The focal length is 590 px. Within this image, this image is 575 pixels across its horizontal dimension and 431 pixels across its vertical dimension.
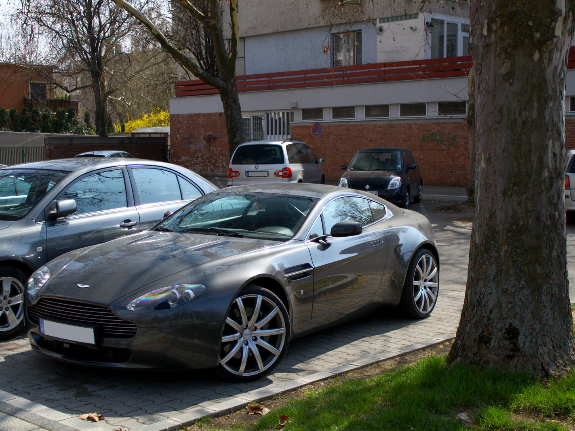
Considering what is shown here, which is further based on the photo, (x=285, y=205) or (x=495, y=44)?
(x=285, y=205)

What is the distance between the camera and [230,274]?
14.0ft

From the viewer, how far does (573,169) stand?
12723 mm

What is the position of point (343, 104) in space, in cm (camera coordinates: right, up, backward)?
(231, 461, -2431)

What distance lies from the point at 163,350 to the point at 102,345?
43 centimetres

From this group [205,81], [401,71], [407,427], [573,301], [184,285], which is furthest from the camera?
[401,71]

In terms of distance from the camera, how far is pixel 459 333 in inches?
174

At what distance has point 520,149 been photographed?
4.09 meters

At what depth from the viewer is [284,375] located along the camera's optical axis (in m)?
4.52

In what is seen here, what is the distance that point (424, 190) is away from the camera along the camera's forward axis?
21.3 m

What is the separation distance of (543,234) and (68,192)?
4555 mm

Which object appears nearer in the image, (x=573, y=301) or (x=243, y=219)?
(x=243, y=219)

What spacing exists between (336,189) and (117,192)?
2.50 metres

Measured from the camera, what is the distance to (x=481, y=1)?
4243mm

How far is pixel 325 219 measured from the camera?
5.37 meters

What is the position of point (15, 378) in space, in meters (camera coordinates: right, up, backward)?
(-2.00, -1.20, -4.39)

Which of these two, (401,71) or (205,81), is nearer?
(205,81)

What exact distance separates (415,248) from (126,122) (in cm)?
5519

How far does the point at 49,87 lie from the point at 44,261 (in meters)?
50.2

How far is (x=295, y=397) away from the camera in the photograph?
405 centimetres

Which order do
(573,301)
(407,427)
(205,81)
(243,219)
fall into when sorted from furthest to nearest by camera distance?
(205,81)
(573,301)
(243,219)
(407,427)

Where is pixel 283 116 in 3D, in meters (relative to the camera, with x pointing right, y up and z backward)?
(-0.18, 4.43, -26.53)

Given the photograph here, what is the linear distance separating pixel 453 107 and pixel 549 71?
61.5 feet
